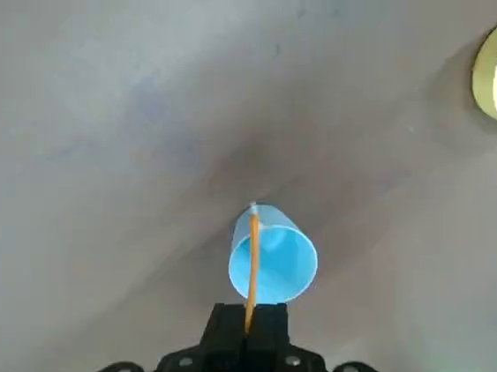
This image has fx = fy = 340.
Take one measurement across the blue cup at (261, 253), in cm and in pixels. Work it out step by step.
Actual size ≈ 9.0 cm
Edge pixels: (234, 226), (301, 293)
Size in pixels = √((301 - 234)² + (293 - 226)²) = 95 px
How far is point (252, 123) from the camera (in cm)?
32.0
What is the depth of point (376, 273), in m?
0.417
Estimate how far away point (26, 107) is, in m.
0.283
